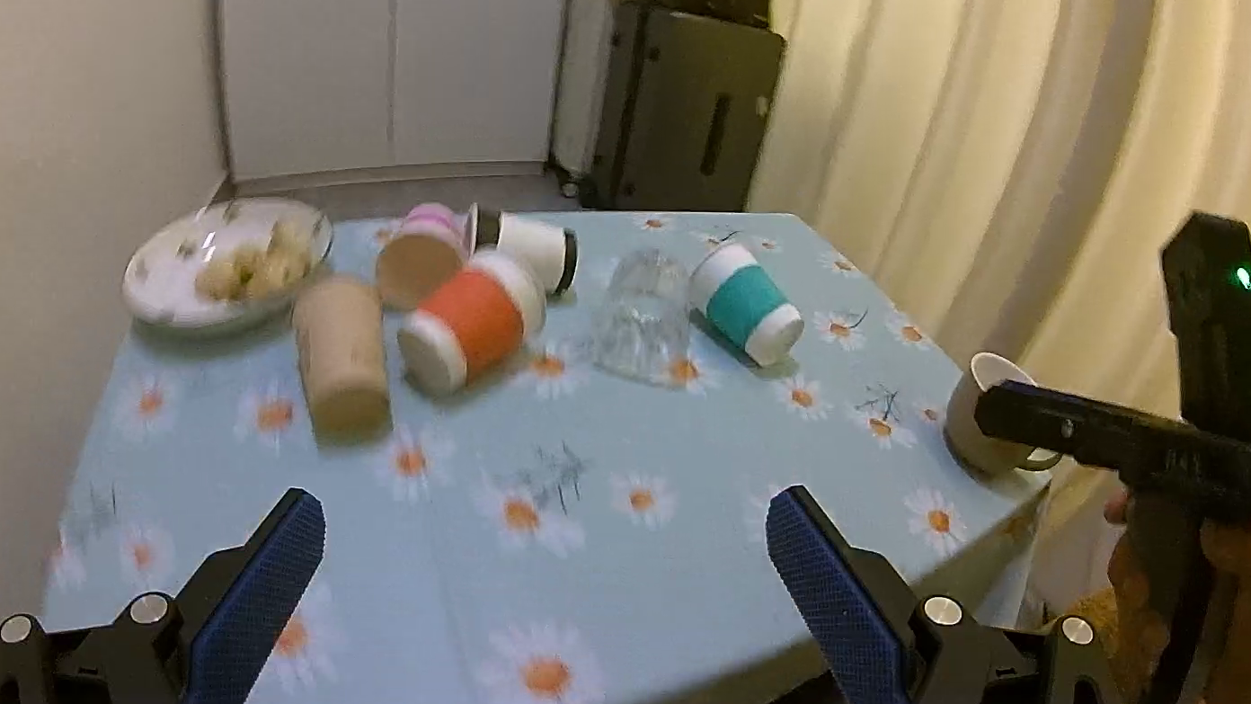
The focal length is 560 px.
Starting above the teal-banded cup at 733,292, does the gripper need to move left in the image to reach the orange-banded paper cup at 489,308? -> yes
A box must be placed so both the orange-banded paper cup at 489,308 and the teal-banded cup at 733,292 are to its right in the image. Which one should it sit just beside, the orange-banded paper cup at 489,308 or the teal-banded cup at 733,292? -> the orange-banded paper cup
